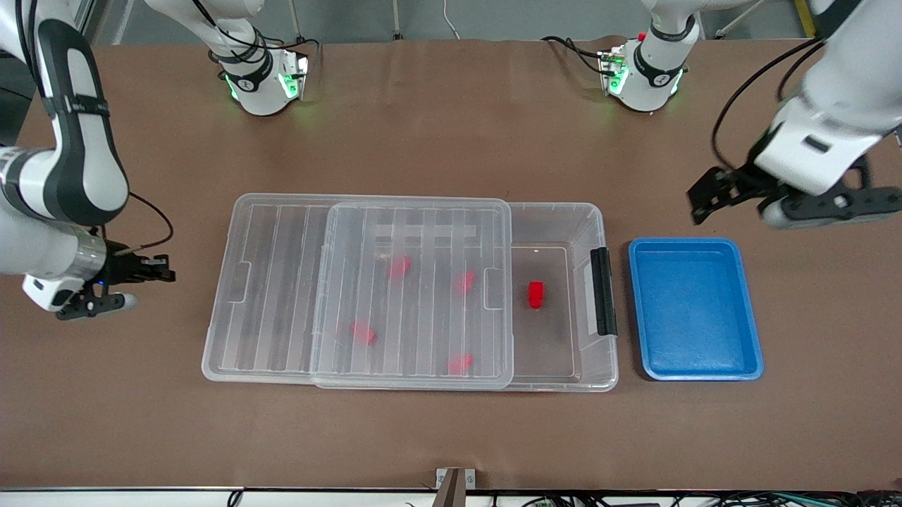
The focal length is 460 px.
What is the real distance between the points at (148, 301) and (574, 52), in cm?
132.3
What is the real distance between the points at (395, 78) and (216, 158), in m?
0.539
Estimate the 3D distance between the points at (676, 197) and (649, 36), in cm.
40.0
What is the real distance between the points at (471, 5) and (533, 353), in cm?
218.0
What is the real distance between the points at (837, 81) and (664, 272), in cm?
77.9
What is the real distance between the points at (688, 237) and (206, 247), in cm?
119.3
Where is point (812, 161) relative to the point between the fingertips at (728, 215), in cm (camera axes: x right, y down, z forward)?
-4.8, -3.1, -20.8
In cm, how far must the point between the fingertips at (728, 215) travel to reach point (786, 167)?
21.6
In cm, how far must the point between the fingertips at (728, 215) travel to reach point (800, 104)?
22.3
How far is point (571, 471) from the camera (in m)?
0.971
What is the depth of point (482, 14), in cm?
252.3
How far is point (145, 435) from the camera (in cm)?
100.4
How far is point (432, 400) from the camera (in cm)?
102.5
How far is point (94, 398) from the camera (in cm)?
103.4
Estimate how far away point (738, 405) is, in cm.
101.2
